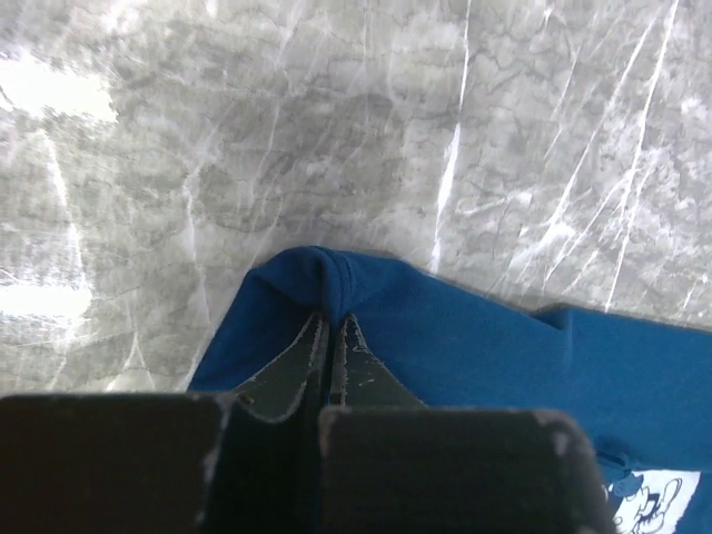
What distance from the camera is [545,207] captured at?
18.6 cm

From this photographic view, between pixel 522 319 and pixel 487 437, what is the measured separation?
0.176 meters

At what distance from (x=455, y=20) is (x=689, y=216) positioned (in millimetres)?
168

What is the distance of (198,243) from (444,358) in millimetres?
112

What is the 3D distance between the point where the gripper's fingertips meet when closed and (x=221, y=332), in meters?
0.040

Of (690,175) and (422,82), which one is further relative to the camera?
(690,175)

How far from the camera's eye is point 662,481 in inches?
11.56

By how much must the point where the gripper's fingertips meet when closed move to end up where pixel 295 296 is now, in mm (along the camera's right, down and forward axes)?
(-15, -8, 3)

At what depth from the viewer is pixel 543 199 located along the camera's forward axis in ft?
0.605

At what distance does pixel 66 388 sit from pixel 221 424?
0.134m

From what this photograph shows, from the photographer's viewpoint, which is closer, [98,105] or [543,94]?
[98,105]

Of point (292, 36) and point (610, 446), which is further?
point (610, 446)

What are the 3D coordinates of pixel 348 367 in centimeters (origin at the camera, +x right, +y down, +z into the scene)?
(-0.1, 2.1, 9.4)

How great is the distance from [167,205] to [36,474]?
11.3cm

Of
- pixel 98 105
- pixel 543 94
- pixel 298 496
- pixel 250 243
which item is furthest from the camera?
pixel 543 94

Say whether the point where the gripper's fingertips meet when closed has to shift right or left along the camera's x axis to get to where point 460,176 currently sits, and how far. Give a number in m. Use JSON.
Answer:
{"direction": "right", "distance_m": 0.046}

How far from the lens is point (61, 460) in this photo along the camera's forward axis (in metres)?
0.031

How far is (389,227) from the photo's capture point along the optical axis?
0.530 ft

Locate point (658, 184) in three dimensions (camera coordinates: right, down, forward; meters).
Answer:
(0.146, -0.041, 0.207)

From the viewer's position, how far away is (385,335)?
0.175 m

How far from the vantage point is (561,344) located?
0.211m

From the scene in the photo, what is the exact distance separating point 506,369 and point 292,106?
15.0 cm

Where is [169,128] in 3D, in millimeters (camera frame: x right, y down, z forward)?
(-54, -41, 126)

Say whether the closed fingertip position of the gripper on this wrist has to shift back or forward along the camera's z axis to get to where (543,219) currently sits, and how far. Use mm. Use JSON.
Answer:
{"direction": "forward", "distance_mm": 38}

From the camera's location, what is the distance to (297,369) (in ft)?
0.304

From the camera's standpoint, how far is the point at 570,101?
0.570ft

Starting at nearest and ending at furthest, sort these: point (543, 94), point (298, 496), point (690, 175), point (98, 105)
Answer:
point (298, 496) → point (98, 105) → point (543, 94) → point (690, 175)
